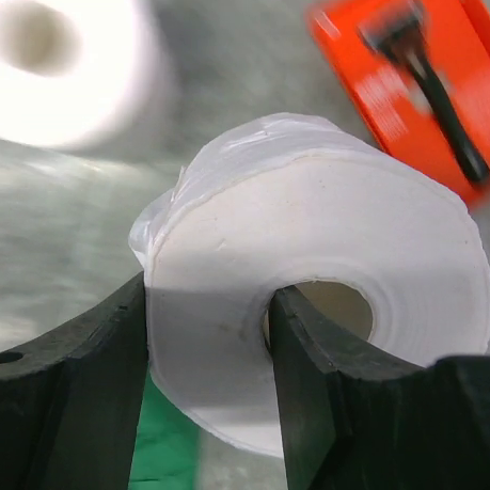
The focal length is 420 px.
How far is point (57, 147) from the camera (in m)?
0.222
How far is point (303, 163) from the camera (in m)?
0.109
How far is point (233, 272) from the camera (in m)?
0.121
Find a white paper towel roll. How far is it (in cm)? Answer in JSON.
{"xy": [325, 255], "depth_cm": 11.9}
